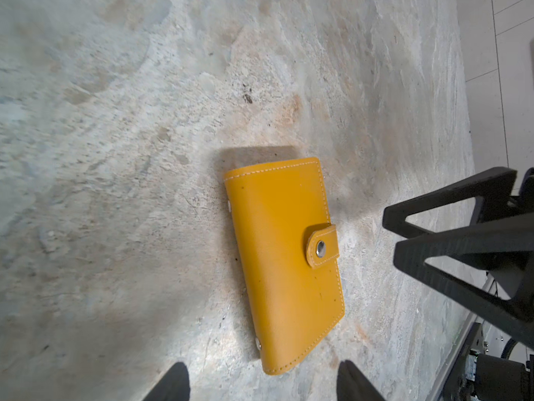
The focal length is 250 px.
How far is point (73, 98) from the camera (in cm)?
10.1
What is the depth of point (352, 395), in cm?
7.7
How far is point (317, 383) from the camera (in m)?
0.184
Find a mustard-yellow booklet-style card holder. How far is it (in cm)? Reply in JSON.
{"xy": [276, 193], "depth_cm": 13.9}
